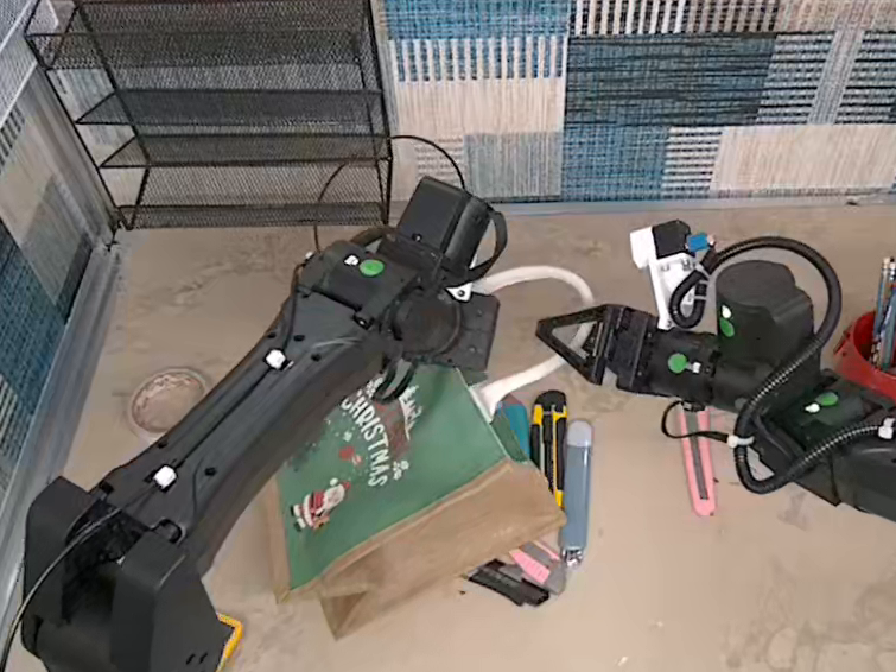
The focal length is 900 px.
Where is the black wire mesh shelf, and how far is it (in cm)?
(185, 89), 112.5 cm
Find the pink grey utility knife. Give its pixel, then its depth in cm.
(552, 572), 89.9 cm
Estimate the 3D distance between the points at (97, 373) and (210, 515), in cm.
69.1
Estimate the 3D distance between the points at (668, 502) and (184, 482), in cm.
59.7
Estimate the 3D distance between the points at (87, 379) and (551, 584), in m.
0.609
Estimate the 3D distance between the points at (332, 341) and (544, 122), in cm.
69.1
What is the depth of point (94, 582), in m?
0.501
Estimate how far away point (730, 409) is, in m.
0.711
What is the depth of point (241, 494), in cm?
49.9
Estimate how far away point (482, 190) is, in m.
1.253
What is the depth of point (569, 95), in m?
1.143
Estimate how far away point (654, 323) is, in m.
0.728
